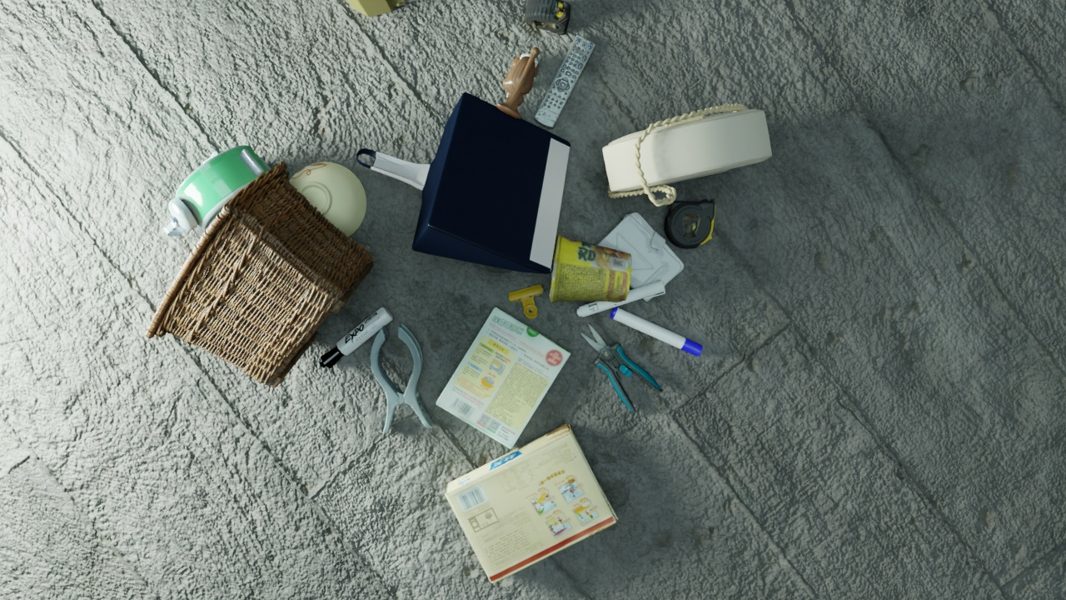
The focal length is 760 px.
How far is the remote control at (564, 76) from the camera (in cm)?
110.0
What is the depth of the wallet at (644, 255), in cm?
111.1
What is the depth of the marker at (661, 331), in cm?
112.4
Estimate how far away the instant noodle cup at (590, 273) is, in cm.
107.3
